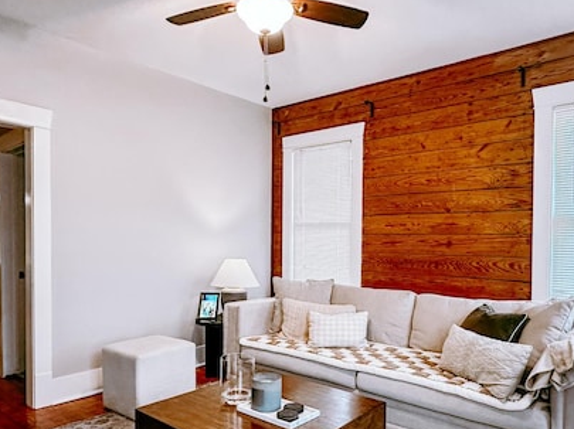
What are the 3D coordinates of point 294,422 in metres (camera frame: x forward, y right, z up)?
(2.04, 0.03, -0.98)

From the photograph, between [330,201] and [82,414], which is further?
[330,201]

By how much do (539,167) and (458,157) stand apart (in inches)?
25.7

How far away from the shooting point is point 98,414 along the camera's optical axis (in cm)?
319

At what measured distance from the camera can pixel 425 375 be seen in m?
2.65

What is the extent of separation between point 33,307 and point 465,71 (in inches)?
153

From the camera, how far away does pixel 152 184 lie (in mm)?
4197

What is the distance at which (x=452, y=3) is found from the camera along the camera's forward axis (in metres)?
2.98

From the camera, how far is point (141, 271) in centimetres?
408

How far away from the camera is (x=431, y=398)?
98.0 inches

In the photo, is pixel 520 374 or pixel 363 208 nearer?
pixel 520 374

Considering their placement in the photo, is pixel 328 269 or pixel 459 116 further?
pixel 328 269

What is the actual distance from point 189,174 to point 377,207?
1852mm

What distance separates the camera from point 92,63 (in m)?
3.84

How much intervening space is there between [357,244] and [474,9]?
2245mm

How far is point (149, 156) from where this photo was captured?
419 centimetres

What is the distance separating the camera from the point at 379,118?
442 cm

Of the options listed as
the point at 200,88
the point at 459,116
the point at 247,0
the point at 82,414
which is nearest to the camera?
the point at 247,0

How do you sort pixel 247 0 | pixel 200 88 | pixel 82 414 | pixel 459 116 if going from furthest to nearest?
pixel 200 88 → pixel 459 116 → pixel 82 414 → pixel 247 0

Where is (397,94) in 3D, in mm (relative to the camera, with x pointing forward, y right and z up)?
(4299, 1034, 1102)

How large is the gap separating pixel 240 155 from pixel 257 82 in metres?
0.80

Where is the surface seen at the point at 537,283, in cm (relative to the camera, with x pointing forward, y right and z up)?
(333, 191, -53)

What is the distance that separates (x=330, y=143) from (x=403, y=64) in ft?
3.68
